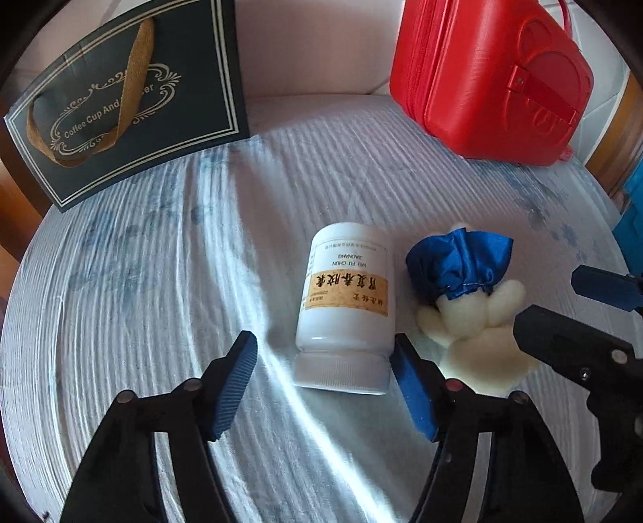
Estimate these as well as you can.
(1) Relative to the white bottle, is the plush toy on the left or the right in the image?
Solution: Right.
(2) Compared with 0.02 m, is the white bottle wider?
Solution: Yes.
